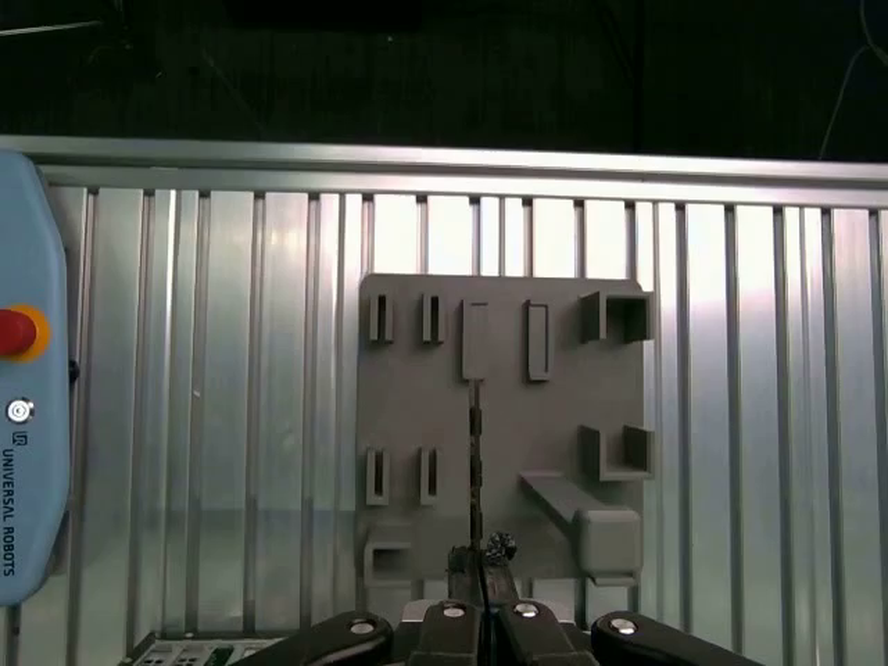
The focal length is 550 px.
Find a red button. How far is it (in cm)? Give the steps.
Pixel: (17, 326)
Endpoints: (18, 312), (18, 353)
Size in the image = 353 − 312 = 41 px
True size ≈ 2.5 cm
Depth = focal length × true size / size in the image = 550 × 2.5 / 41 = 33.5 cm
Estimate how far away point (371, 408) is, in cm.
39.2
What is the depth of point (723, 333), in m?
0.417
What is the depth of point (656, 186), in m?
0.420
